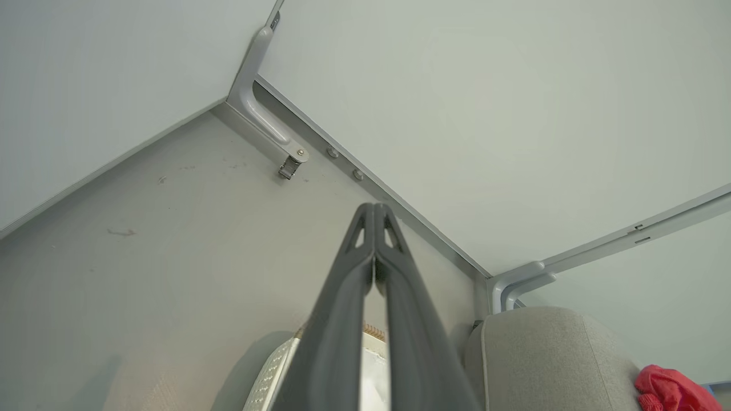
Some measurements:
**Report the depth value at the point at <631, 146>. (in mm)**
~562mm

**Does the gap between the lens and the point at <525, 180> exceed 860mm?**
no

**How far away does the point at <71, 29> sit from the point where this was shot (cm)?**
~19.4cm

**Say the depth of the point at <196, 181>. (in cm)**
~52.3cm

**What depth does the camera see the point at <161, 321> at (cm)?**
~38.6cm

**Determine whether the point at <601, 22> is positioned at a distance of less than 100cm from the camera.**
yes

